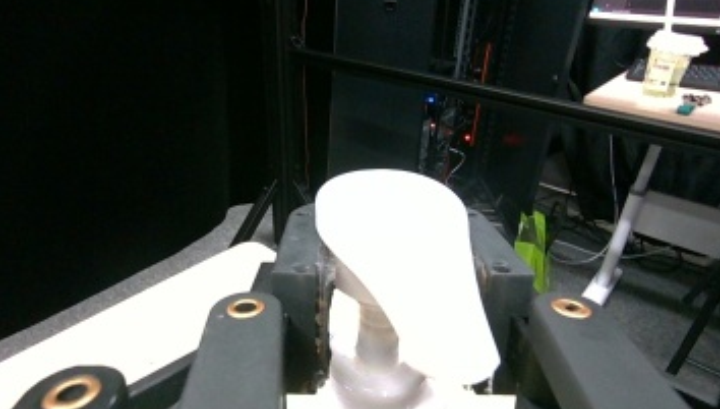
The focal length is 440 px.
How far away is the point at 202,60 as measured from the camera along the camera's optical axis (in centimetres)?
129.8

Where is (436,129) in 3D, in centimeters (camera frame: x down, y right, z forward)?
(-31.4, 31.7, 186.6)

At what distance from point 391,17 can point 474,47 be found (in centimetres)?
56.3

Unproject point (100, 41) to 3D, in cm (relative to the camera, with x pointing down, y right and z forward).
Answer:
(-39.2, -62.4, 104.2)

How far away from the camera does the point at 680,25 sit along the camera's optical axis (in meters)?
1.146

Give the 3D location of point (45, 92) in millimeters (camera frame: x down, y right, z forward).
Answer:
(-256, -720, 984)

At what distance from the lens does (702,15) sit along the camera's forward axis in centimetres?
112.6

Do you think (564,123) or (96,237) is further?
(96,237)

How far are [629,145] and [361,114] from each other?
96.1 centimetres

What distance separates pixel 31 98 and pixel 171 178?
443mm

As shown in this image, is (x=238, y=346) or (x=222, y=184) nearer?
(x=238, y=346)

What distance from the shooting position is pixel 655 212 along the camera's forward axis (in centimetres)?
138.3

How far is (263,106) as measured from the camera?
1570 millimetres

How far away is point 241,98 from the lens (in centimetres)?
147.6

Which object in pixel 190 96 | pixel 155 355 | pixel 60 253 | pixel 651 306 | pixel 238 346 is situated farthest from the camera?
pixel 651 306

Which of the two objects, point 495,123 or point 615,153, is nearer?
point 615,153

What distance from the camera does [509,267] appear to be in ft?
0.270

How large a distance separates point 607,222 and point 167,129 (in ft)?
5.628

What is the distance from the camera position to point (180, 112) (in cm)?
129.8

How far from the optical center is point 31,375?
0.416 metres

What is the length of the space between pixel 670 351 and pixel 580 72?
100.1cm

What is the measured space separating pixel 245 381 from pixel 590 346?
48 millimetres

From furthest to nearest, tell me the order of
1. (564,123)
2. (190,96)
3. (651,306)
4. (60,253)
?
(651,306) → (190,96) → (60,253) → (564,123)
